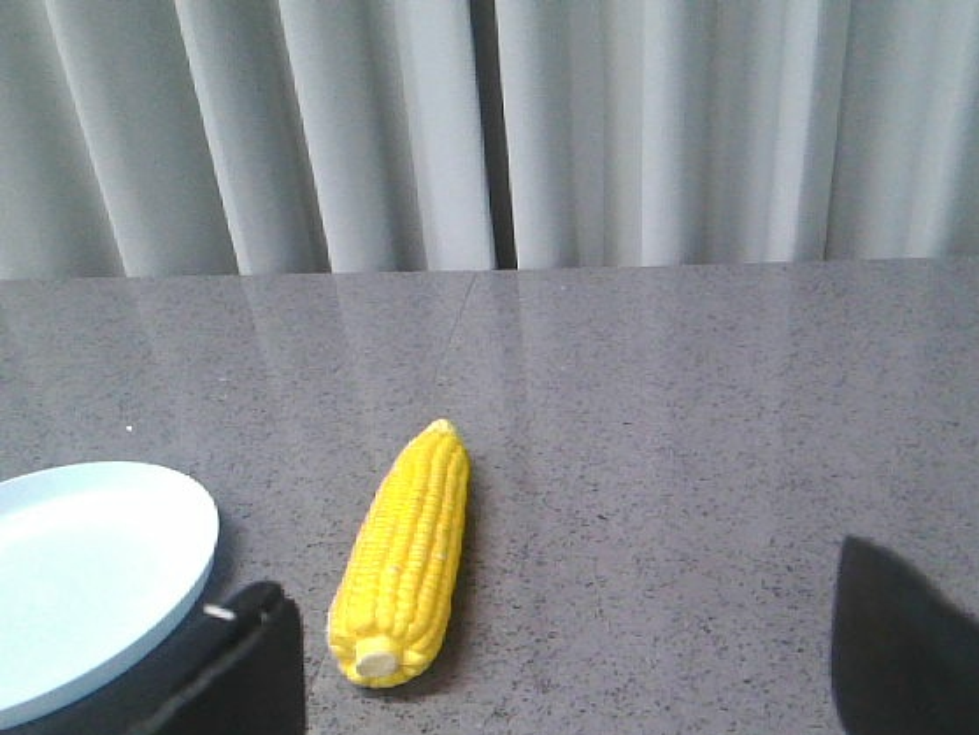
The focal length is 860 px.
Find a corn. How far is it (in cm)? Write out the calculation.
Position in the image: (406, 553)
Edge pixels: (357, 537), (459, 571)
Span in pixels = sqrt((459 - 357)**2 + (571 - 537)**2) = 108 px
True span ~ 4.9 cm
Distance = focal length * true span / span in pixels = 860 * 4.9 / 108 = 39.0 cm
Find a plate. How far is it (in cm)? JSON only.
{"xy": [97, 569], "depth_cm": 44.6}
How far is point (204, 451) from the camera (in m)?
0.544
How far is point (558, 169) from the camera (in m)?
0.760
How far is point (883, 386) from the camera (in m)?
0.569
